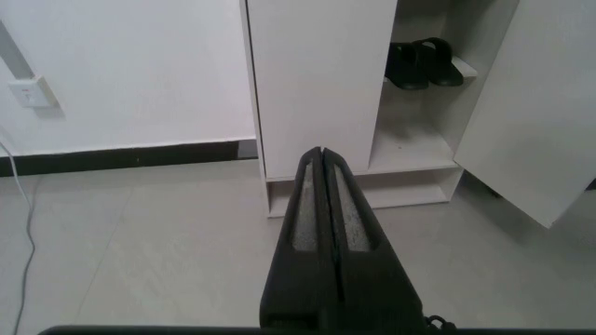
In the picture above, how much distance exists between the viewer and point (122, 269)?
60.5 centimetres

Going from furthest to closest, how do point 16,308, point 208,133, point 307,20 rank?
point 208,133 → point 16,308 → point 307,20

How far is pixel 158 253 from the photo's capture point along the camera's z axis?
2.064 ft

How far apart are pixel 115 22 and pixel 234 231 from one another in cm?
48.2

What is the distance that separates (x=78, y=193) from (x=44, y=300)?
0.281m

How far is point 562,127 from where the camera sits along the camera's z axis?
17.33 inches

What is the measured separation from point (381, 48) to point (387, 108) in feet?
1.201

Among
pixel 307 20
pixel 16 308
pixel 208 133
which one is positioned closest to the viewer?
pixel 307 20

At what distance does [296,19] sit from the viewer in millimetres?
411

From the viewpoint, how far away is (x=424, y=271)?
23.56 inches

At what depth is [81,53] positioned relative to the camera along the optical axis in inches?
24.83

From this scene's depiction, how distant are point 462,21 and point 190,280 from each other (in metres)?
0.733

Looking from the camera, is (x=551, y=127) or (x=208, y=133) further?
(x=208, y=133)

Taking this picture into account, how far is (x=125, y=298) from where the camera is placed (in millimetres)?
559

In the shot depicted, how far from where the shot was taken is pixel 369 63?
0.470 meters

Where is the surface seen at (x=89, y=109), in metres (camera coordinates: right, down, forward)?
(-0.486, -0.145, 0.712)

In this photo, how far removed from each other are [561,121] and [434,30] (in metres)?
0.350

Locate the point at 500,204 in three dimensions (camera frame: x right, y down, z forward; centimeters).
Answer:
(47.8, 7.8, 72.3)

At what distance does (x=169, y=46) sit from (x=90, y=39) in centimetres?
15.1

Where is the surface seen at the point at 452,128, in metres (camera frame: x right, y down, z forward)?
(0.337, -0.093, 0.671)

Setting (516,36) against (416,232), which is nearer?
(516,36)

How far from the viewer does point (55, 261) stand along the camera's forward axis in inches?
24.53

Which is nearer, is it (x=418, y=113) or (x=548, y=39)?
(x=548, y=39)
